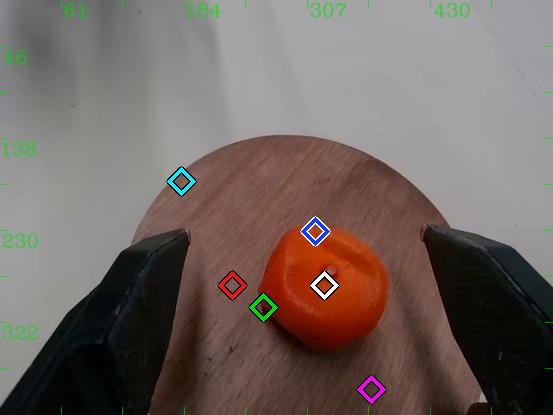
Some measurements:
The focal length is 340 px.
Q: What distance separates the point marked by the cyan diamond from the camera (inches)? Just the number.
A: 5.7
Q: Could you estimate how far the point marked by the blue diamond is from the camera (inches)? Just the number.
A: 4.4
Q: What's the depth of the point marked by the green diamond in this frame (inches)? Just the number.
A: 4.9
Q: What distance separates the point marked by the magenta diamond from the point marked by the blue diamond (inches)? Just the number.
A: 2.3
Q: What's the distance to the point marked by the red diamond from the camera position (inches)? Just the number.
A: 5.0
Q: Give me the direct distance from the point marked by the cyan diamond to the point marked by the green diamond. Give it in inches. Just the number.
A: 2.4
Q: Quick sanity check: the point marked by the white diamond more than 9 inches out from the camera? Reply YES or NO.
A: NO
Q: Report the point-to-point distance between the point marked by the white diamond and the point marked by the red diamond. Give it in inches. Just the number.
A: 1.5
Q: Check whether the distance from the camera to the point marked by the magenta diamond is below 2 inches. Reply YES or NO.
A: NO
